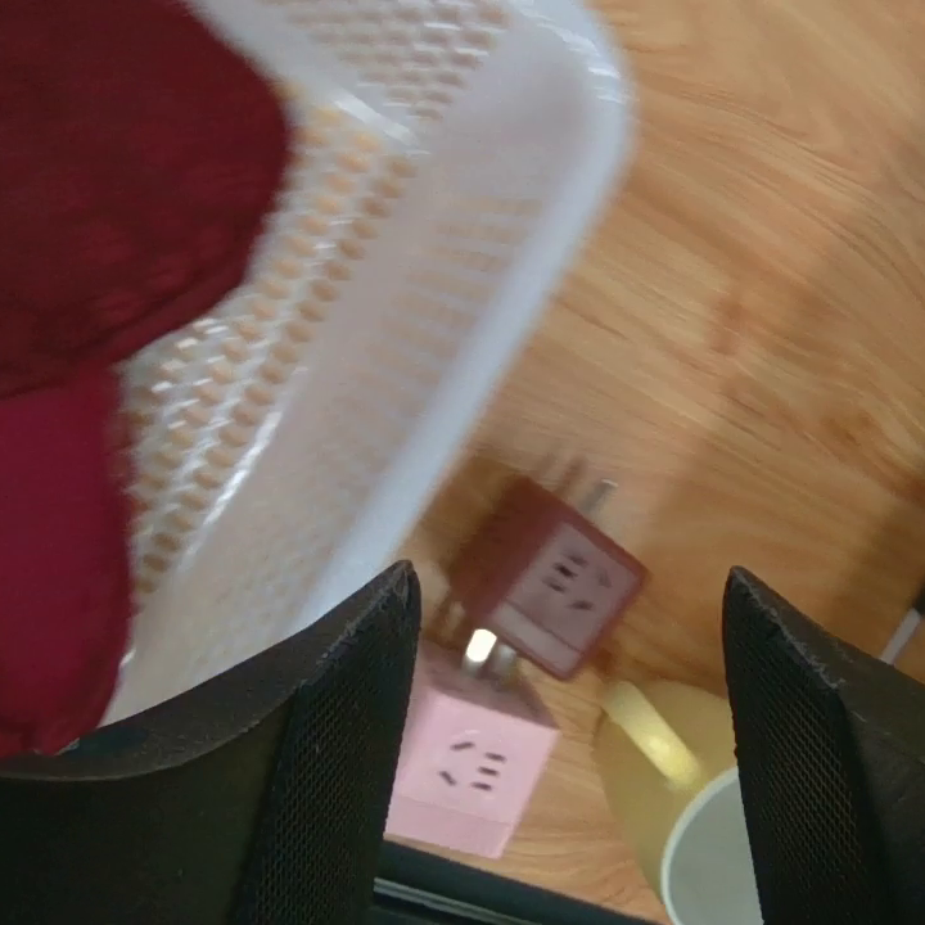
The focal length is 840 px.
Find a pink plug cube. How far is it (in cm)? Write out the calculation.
Location: (465, 762)
Opposite edges: (459, 852), (495, 659)
Span in the image = sqrt((495 - 459)^2 + (852 - 659)^2) = 196 px
True span ≈ 7.6 cm
Distance from the camera = focal length * true span / span in the image = 840 * 7.6 / 196 = 32.6 cm
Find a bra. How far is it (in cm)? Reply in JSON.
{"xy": [50, 174], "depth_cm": 26.2}
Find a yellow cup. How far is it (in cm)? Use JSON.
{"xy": [686, 810], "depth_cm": 30.5}
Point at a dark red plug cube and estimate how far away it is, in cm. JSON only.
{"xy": [553, 589], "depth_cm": 32.1}
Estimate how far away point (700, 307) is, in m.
0.379
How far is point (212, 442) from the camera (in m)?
0.323
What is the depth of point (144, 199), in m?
0.275
